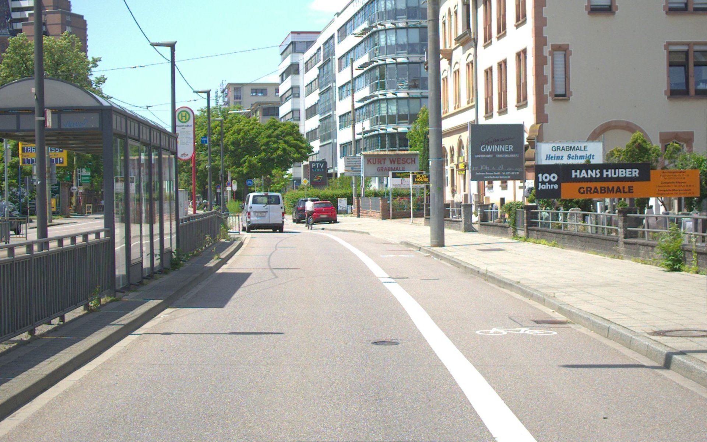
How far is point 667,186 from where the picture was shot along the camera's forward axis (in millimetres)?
36444

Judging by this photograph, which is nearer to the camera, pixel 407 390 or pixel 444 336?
pixel 407 390

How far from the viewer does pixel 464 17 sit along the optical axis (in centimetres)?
6819

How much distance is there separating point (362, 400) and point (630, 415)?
1957 mm

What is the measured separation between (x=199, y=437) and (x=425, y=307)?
939 cm

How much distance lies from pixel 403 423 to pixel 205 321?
698 centimetres

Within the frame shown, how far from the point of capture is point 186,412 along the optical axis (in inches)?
347

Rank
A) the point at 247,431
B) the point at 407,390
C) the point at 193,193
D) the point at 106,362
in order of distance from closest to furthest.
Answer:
the point at 247,431, the point at 407,390, the point at 106,362, the point at 193,193

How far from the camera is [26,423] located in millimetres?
8318

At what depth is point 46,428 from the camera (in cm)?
817

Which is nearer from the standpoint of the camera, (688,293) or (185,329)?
(185,329)

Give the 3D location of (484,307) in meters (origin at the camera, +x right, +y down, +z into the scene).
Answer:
(1.81, 1.22, 17.16)

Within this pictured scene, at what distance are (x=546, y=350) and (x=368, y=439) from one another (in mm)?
4830

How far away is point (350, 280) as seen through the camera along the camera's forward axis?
22.5m

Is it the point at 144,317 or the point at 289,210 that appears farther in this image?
the point at 289,210

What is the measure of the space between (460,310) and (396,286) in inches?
173

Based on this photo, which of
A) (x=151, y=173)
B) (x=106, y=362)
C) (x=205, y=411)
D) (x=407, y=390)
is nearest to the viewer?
(x=205, y=411)

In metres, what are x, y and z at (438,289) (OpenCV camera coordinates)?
(1.39, 1.15, 20.10)

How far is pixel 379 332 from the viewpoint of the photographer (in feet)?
46.1

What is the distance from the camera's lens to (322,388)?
9.99m

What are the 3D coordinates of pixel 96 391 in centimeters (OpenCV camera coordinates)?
(-195, 133, 967)

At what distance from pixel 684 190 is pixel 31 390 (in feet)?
97.8

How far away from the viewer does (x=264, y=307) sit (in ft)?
55.8
